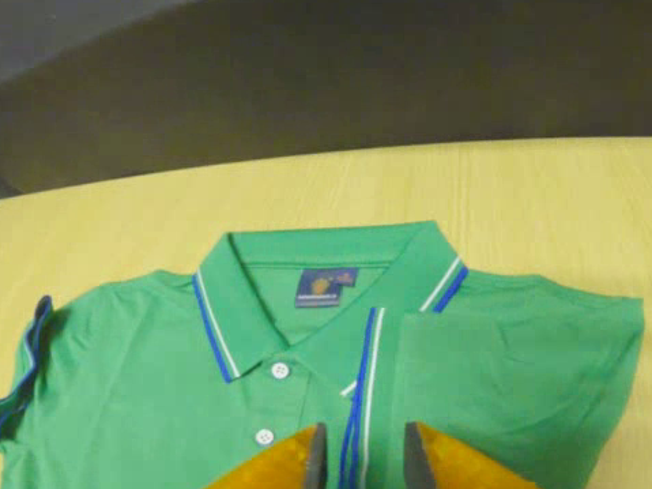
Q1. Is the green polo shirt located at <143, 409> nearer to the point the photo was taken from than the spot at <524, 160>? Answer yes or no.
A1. Yes

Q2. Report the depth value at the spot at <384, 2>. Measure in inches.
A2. Approx. 9.0 in

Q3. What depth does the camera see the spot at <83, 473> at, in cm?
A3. Approx. 19.5 cm

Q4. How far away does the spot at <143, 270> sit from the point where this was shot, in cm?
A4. Approx. 33.2 cm

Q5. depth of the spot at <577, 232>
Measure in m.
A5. Approx. 0.245 m

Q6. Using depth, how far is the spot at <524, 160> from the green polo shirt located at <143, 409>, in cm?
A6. Approx. 33.2 cm

